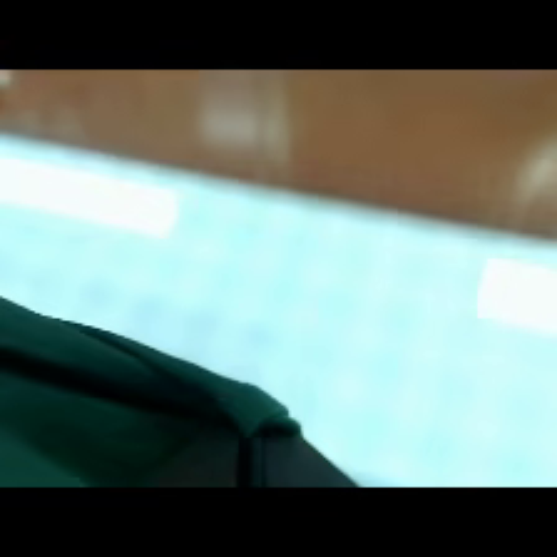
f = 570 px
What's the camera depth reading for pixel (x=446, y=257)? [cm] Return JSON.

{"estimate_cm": 73.6}

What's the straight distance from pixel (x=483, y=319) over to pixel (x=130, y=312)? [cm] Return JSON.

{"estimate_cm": 43.7}

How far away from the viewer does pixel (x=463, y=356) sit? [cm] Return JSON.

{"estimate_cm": 66.9}

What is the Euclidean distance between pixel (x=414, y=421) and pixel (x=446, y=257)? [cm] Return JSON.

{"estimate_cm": 22.7}

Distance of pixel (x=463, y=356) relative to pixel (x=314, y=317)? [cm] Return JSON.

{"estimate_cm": 18.1}

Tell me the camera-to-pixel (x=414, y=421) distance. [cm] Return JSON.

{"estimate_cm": 63.8}

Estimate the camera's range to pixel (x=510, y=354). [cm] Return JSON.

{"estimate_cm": 66.3}

